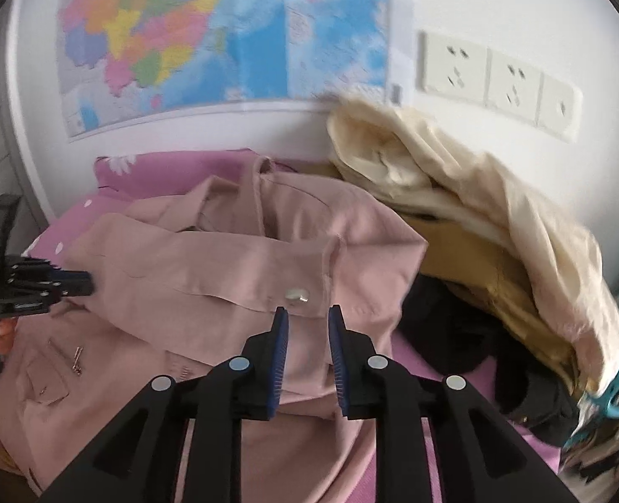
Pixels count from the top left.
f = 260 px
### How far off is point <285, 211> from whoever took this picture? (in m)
approximately 0.271 metres

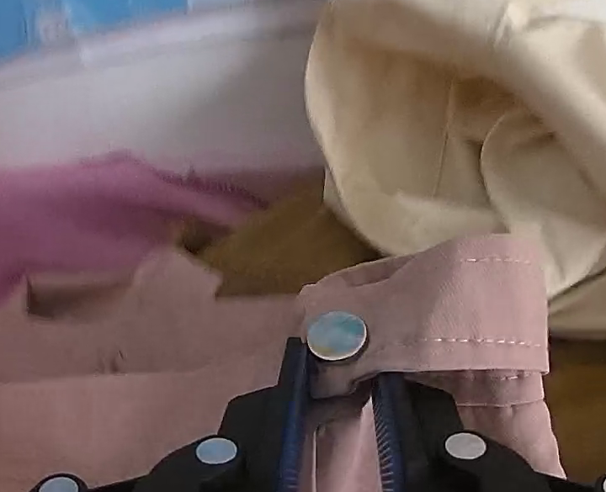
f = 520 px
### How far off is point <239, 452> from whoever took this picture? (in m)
approximately 0.078 metres

